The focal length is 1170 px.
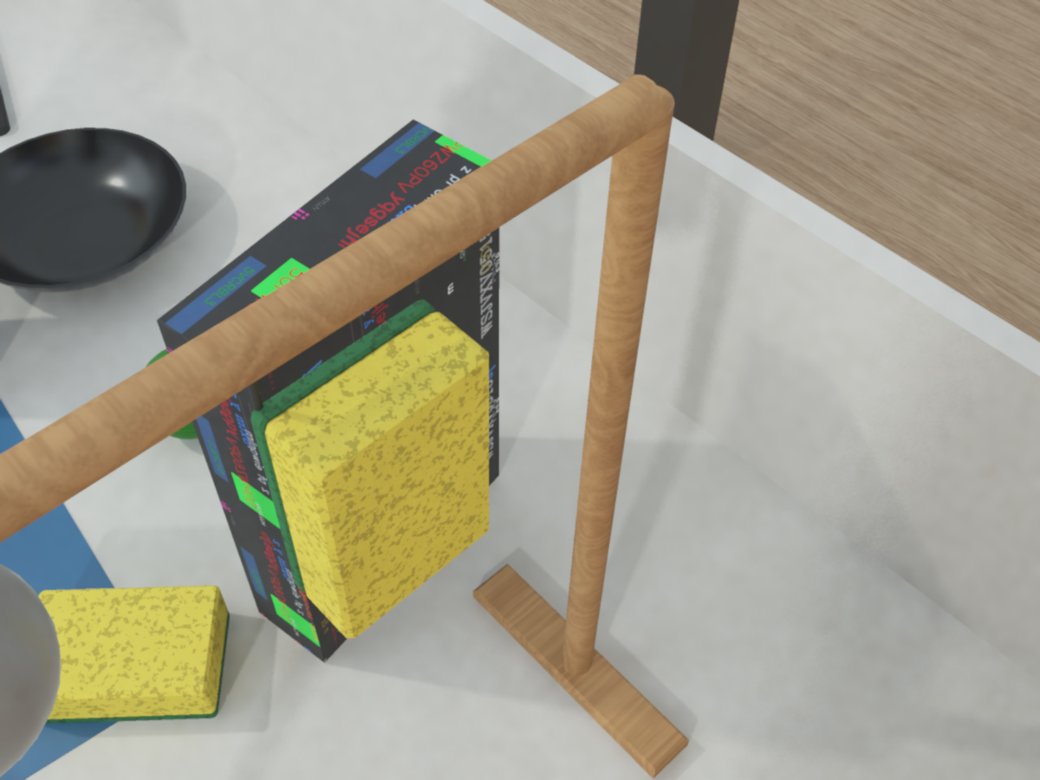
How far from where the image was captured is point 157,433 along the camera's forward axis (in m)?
0.298

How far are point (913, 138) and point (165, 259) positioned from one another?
1.496 meters

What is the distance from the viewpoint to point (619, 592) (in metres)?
0.762

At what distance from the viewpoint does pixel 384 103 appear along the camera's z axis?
0.913 m

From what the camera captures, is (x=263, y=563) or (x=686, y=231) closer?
(x=263, y=563)

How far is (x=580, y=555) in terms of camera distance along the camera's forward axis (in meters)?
0.603

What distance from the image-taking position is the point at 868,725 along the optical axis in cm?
71.0

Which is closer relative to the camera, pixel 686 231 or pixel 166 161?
pixel 686 231

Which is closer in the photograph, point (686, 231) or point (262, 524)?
point (262, 524)

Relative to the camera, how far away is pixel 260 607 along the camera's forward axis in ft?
2.426

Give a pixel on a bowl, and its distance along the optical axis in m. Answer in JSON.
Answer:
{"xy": [84, 207], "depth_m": 0.968}

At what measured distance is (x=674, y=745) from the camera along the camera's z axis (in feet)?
2.257

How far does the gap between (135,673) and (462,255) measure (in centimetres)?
31.4

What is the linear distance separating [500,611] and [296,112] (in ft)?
1.698

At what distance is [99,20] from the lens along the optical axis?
113.3 centimetres

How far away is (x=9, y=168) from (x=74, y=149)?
53mm

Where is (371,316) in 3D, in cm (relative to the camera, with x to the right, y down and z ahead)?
(-7.1, -3.5, 56.3)

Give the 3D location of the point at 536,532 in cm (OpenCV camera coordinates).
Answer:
(1.1, 9.6, 78.9)
